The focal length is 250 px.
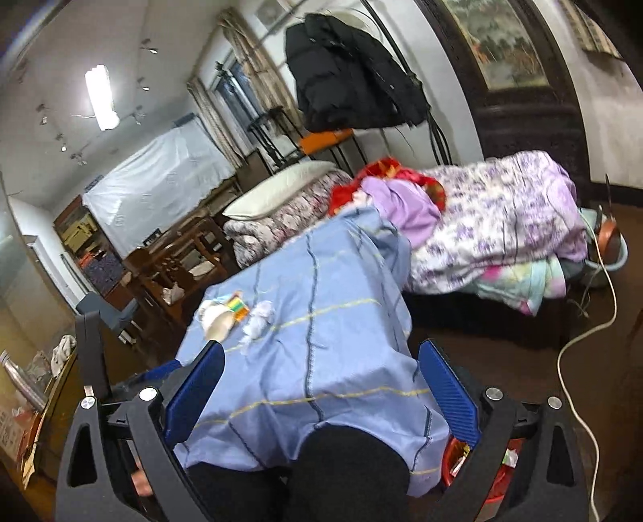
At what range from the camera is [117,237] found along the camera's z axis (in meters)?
2.29

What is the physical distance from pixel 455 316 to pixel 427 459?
0.67 m

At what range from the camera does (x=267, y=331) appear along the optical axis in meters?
0.42

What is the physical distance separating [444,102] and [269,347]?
1.54m

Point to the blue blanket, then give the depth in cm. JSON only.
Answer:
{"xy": [313, 321], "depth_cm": 38.9}

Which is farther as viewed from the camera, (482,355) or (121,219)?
(121,219)

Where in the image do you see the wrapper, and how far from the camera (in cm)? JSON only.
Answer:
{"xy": [238, 306], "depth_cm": 50.2}

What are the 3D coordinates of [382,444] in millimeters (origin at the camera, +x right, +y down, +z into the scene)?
(72, 205, 241)

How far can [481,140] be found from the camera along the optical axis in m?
0.90

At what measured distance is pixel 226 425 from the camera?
295 mm

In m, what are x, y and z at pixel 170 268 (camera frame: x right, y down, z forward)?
(-0.793, -0.030, 1.111)

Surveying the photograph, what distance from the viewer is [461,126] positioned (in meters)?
1.10

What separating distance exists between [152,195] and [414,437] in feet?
11.46

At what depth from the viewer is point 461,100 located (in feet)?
3.22

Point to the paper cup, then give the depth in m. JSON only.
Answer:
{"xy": [217, 319], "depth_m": 0.463}

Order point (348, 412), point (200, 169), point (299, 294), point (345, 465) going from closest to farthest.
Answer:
point (345, 465) → point (348, 412) → point (299, 294) → point (200, 169)

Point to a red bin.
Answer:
[504,473]

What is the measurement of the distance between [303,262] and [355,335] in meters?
0.29

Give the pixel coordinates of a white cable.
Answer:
(574, 340)

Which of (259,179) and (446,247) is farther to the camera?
(259,179)

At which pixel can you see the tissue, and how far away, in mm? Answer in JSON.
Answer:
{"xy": [259, 319], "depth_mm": 421}

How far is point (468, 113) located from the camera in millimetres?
1010

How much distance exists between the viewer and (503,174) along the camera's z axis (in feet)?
2.34
